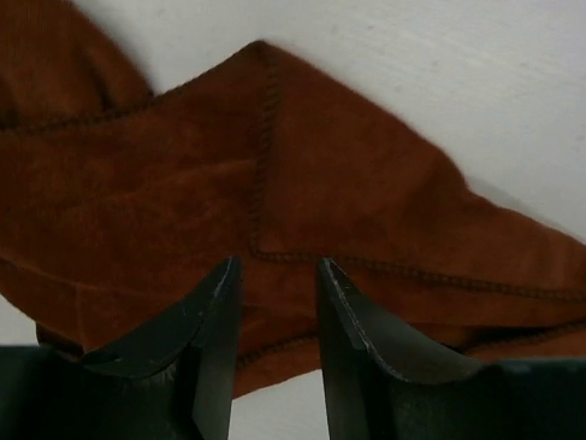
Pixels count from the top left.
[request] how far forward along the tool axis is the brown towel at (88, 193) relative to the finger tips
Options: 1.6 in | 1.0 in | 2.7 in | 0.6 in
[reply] 2.7 in
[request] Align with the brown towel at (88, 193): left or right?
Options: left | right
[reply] left
